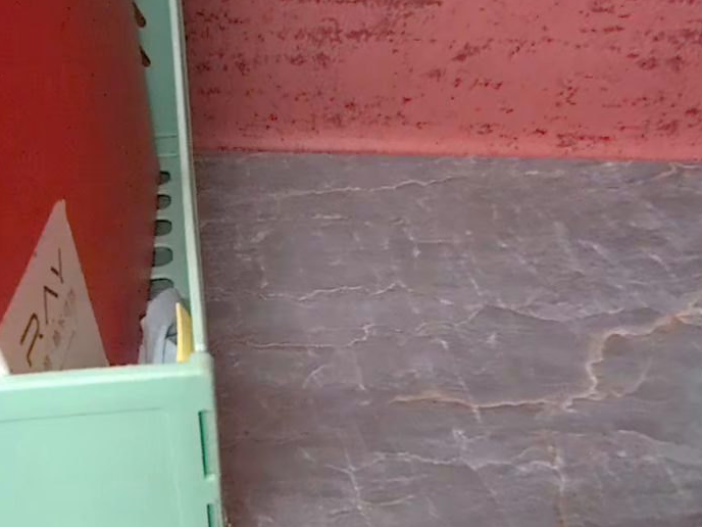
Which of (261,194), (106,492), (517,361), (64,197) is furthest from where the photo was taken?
(261,194)

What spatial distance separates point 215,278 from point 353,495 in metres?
0.13

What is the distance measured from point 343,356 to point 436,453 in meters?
0.06

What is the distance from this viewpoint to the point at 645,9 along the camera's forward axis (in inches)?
16.88

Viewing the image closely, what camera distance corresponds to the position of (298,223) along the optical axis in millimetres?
367

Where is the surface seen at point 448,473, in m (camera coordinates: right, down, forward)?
(0.033, 0.071, 0.250)

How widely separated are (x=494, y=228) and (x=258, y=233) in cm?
12.0

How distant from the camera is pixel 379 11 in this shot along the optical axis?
41.8 centimetres

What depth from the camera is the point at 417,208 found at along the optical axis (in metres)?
0.38

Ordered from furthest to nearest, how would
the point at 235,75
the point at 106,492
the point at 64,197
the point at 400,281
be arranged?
the point at 235,75
the point at 400,281
the point at 64,197
the point at 106,492

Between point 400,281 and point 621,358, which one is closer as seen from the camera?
point 621,358

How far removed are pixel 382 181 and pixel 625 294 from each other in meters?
0.14

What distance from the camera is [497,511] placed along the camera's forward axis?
0.788 feet

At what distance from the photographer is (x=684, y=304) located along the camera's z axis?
33.8 cm

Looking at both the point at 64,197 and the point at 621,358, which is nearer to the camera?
the point at 64,197

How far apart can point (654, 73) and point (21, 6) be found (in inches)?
14.71

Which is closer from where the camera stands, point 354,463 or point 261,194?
point 354,463

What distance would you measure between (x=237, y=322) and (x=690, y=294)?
20.6 centimetres

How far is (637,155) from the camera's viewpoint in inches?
18.83

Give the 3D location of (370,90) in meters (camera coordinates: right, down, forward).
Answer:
(0.007, -0.095, 0.443)

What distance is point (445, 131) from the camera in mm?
462

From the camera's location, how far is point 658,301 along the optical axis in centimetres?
33.9

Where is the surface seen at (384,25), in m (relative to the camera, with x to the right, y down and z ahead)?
(0.014, -0.124, 0.423)
